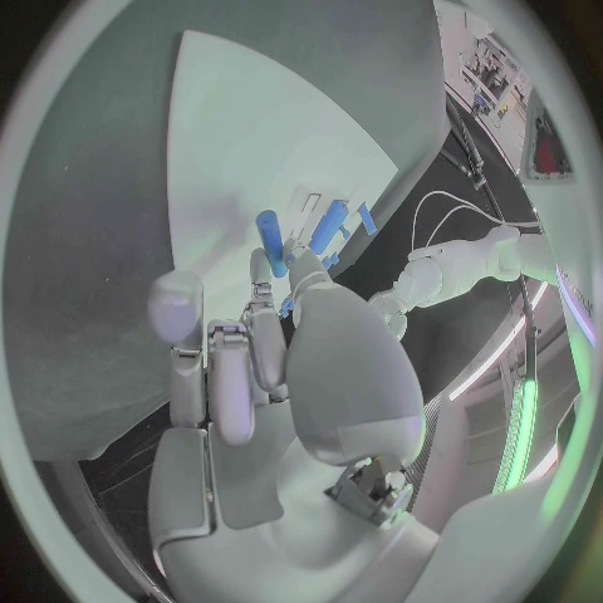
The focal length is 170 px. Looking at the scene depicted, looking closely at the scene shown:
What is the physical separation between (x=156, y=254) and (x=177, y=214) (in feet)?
0.101

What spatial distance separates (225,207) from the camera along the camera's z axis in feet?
0.348

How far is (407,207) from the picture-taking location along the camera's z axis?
598 millimetres

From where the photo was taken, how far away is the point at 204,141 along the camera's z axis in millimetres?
64

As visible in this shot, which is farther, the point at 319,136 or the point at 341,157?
the point at 341,157

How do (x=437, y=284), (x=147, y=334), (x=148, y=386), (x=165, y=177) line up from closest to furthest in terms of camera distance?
(x=165, y=177), (x=147, y=334), (x=148, y=386), (x=437, y=284)

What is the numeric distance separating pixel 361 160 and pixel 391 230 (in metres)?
0.646

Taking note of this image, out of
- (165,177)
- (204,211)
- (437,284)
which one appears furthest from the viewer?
(437,284)

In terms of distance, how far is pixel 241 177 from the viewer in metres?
0.097

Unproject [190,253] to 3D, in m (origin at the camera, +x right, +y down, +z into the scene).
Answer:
(-0.078, -0.028, 0.110)

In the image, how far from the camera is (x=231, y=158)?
0.270 ft

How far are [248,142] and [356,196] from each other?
0.202m

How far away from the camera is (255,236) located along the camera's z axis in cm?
15.3

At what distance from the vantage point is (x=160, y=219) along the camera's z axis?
0.258 ft

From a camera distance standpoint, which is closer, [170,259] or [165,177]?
[165,177]

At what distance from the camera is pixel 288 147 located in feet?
0.333

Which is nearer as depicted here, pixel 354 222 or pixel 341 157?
pixel 341 157

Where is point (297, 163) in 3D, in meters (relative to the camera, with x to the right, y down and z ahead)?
(0.001, -0.087, 0.118)

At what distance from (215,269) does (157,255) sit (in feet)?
0.185

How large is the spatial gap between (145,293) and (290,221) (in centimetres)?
14.5

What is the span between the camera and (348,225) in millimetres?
302

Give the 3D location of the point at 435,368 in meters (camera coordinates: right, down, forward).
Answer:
(0.960, 0.374, 0.898)

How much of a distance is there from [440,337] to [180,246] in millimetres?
1267
